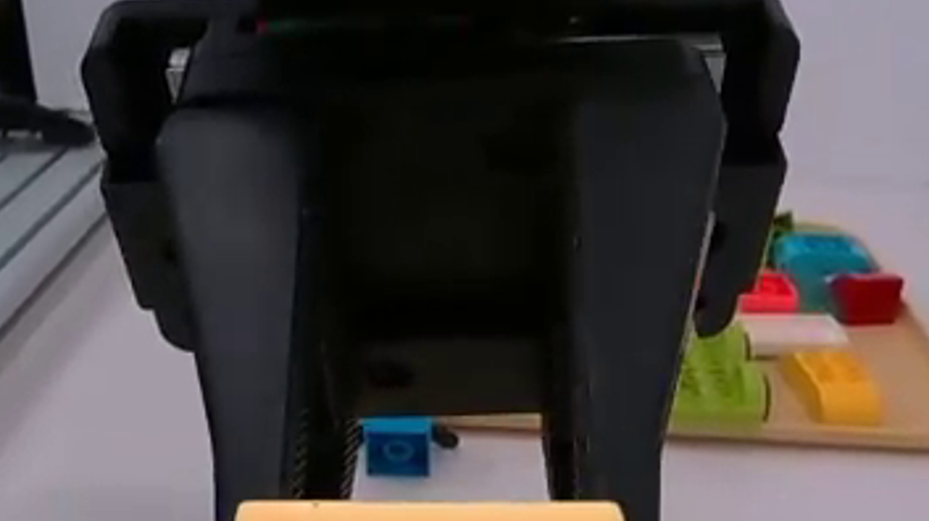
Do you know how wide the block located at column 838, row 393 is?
0.04 m

